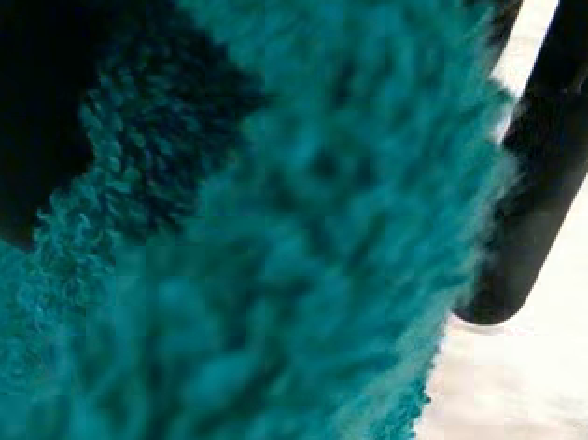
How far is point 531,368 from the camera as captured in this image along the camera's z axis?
0.51m

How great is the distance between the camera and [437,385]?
0.51 metres

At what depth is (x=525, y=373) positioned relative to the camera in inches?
20.18

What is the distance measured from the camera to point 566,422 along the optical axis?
19.51 inches

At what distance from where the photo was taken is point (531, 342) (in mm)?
524

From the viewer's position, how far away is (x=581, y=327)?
52.8 centimetres
